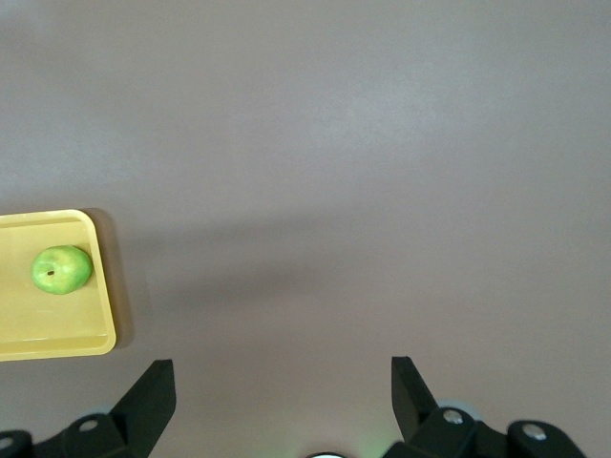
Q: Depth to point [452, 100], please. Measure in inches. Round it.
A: 22 inches
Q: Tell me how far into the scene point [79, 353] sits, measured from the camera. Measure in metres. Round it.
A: 0.66 metres
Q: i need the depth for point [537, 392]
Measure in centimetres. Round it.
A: 65 centimetres
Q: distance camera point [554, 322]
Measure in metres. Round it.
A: 0.62 metres
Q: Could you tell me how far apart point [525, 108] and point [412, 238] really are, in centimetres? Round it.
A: 26 centimetres
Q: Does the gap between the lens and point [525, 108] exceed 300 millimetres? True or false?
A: true
